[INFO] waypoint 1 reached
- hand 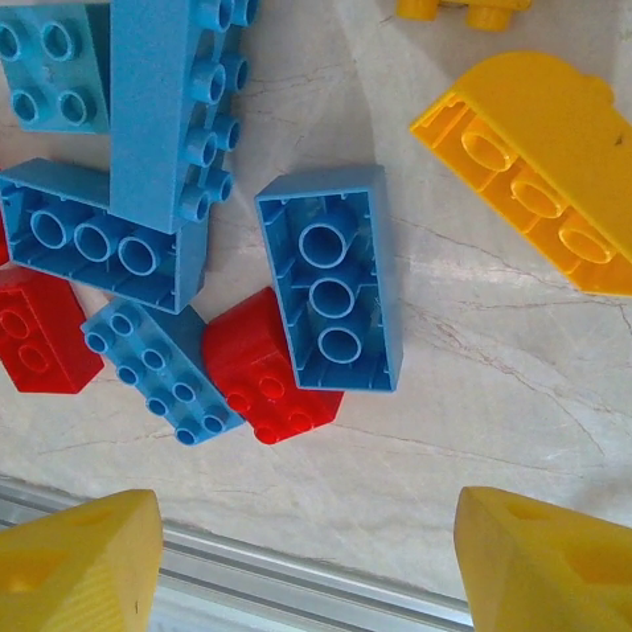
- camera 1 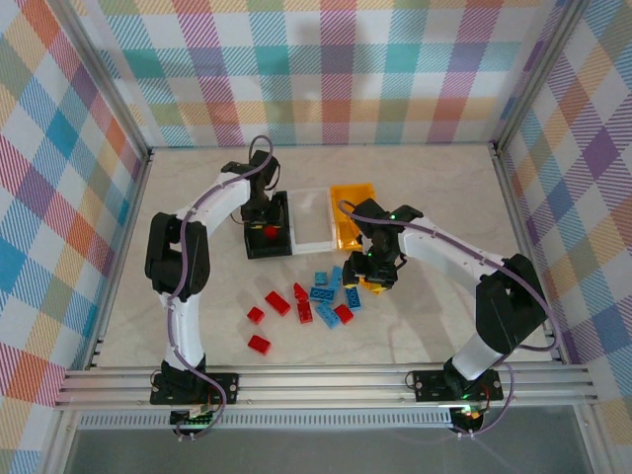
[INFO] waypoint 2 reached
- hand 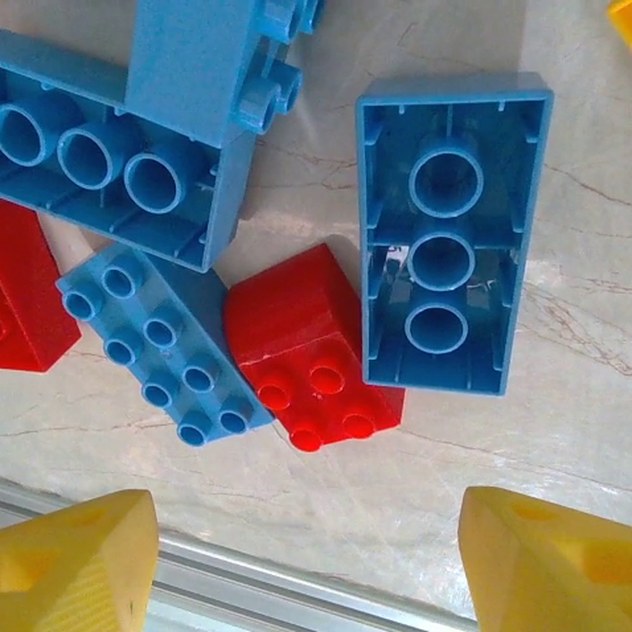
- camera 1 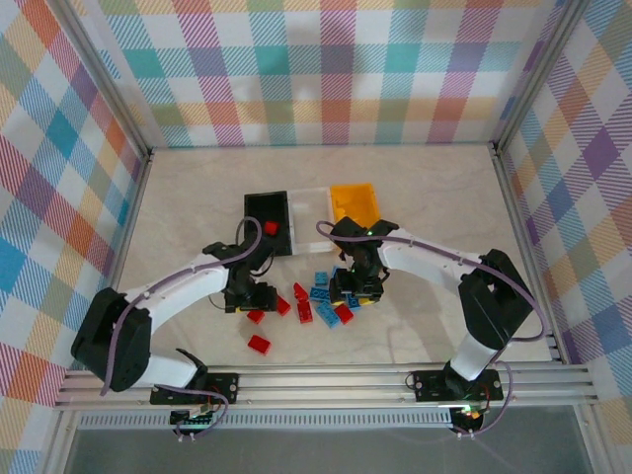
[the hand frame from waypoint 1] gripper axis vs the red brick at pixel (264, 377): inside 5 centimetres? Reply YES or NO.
YES
